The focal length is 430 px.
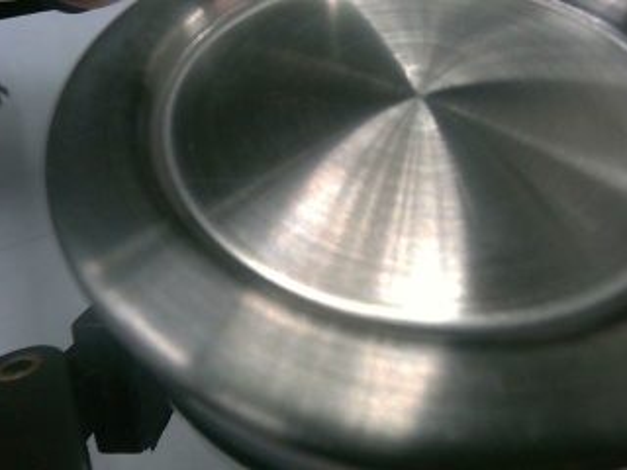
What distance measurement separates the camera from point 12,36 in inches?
13.39

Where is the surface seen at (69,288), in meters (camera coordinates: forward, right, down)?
(0.203, -0.113, 0.025)

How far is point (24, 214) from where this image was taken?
23.3 cm

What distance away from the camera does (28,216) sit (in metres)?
0.232

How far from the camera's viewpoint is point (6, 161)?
10.20 inches

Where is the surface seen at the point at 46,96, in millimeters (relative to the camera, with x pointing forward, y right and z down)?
(296, -181, -94)

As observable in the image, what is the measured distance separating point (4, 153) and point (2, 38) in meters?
0.139

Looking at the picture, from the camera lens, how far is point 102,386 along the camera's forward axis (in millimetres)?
68

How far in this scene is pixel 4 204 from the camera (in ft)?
0.782

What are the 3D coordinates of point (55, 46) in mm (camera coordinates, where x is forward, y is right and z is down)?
(332, -195, -144)

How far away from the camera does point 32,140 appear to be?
270mm

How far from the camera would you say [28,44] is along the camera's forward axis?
1.095ft

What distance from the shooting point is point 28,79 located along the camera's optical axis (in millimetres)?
307
